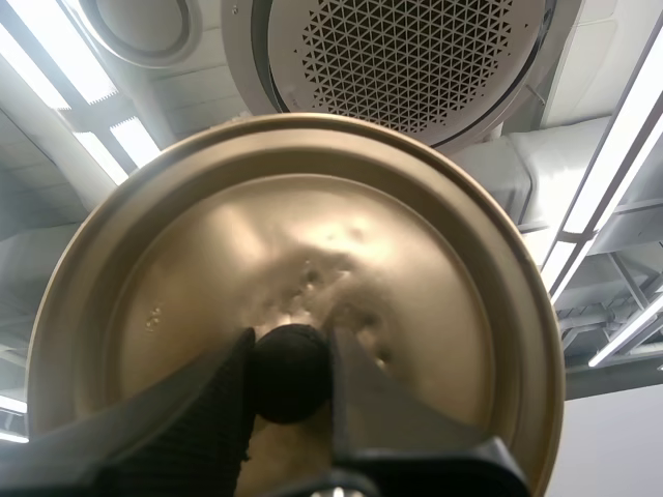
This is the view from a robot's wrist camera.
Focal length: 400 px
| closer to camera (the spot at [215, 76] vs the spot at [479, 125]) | The spot at [479, 125]. |
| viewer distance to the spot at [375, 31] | 1.0 m. |
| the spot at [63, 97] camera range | 1.1 m. |
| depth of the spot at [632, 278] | 3.7 m. |
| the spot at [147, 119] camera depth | 1.4 m. |
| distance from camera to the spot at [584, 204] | 1.9 m. |
